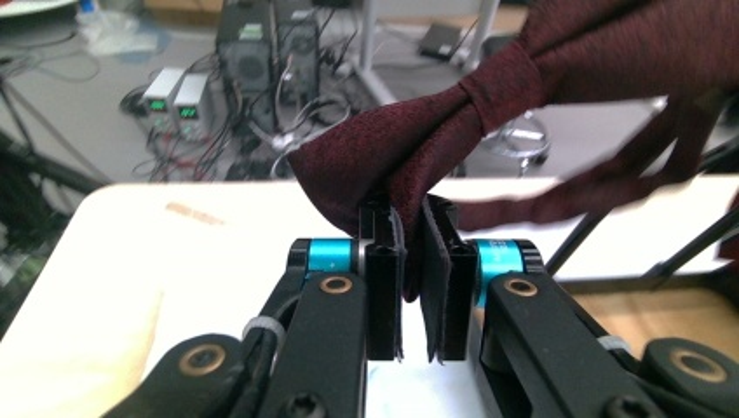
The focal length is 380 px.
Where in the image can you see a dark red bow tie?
(410,147)

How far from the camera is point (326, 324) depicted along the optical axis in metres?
0.060

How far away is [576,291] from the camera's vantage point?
0.257 metres

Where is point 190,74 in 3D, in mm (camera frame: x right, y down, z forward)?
(-674, -509, 1416)

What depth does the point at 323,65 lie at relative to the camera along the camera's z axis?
1.828 m

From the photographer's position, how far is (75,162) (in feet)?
4.150

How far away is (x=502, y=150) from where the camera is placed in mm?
1496

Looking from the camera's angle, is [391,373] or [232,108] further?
[232,108]

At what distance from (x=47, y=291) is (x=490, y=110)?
12.36 inches

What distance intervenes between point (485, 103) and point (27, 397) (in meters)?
0.283

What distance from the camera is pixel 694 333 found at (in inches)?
9.77

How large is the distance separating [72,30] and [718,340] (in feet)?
8.541

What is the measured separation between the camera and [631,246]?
313 millimetres

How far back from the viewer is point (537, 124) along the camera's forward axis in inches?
63.89

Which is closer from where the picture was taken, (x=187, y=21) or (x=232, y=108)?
(x=232, y=108)

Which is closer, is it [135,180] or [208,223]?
[208,223]

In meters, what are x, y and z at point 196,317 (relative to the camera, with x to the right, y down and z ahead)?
(-0.108, 0.068, 0.235)

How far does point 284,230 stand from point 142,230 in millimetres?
117
